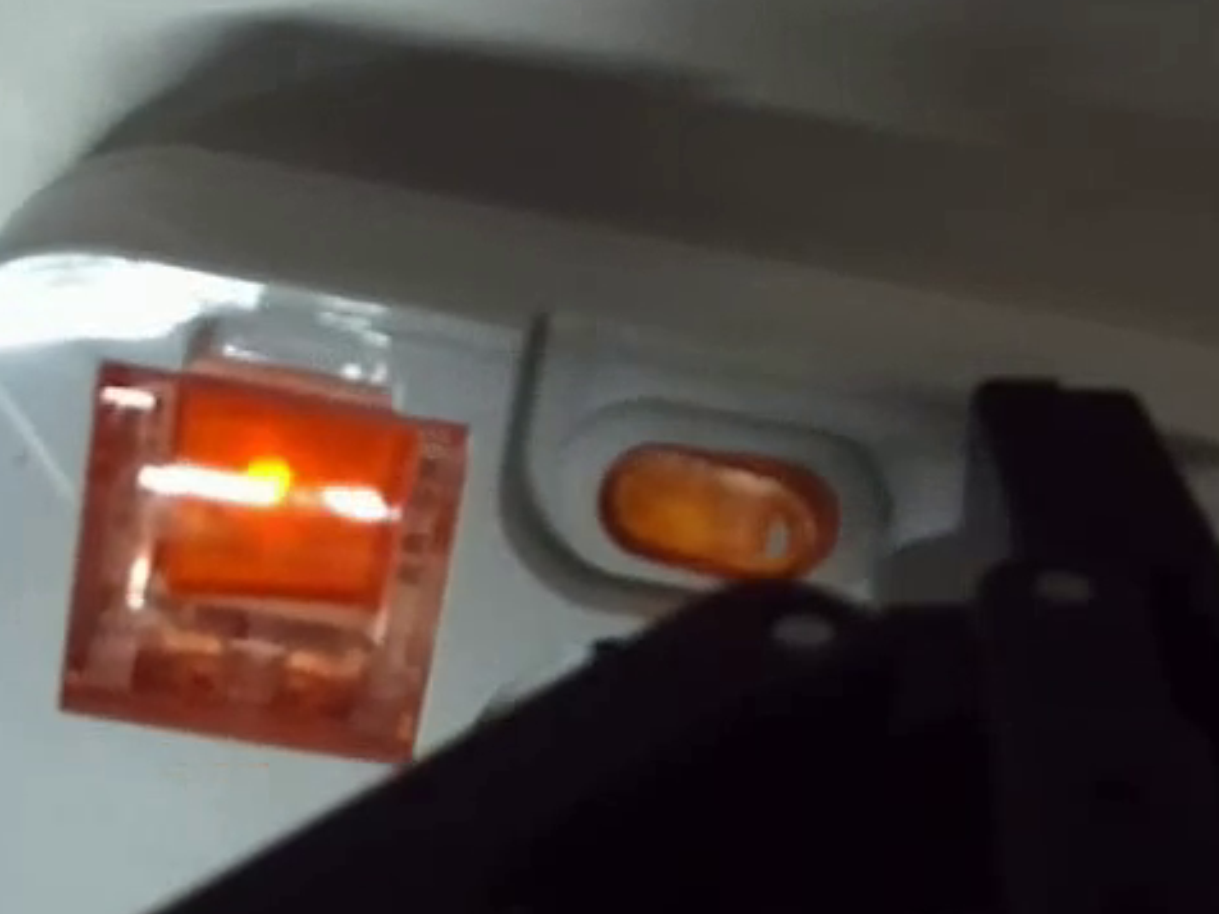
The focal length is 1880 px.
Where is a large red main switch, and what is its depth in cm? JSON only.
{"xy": [262, 561], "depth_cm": 17.2}
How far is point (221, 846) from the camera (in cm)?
18.0
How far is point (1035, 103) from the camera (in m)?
0.199
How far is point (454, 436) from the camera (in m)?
0.169
